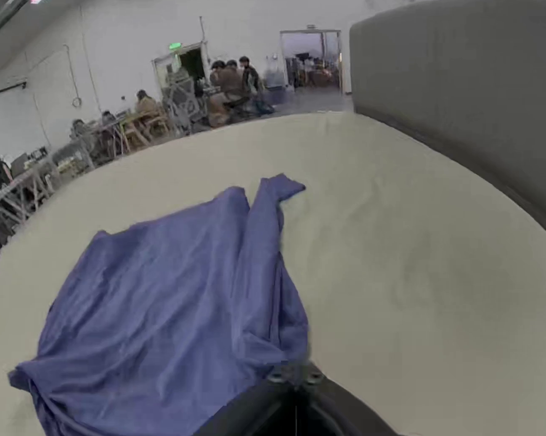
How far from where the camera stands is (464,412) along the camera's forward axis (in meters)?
0.110

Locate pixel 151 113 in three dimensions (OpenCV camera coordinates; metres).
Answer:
(-2.735, -2.445, 4.729)

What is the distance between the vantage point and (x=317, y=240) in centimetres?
33.6

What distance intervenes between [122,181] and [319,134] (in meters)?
0.764

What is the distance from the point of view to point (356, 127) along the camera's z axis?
0.873m

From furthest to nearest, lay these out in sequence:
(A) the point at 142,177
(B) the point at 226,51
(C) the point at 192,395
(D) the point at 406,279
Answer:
(B) the point at 226,51 → (A) the point at 142,177 → (D) the point at 406,279 → (C) the point at 192,395

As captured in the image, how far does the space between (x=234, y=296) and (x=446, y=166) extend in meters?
0.604

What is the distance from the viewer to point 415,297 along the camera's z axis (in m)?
0.225

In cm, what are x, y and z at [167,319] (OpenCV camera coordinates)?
(-13.0, 11.8, 25.4)

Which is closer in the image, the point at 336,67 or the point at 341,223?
the point at 341,223

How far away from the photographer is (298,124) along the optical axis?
103.5 cm

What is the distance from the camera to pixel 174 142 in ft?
4.051

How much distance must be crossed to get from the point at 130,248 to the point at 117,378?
0.256 m

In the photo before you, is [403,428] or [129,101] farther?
[129,101]

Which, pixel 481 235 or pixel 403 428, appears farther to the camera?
pixel 481 235

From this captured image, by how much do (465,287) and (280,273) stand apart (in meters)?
0.235

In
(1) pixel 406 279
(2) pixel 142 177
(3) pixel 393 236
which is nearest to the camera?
(1) pixel 406 279

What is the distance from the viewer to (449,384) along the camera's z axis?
0.447ft

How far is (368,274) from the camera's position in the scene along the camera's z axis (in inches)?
10.53

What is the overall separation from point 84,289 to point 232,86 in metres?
4.208

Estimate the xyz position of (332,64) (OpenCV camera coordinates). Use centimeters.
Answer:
(164.5, -467.3, 617.6)

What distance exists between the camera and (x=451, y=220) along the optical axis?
327 mm

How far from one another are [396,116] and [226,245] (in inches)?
33.69
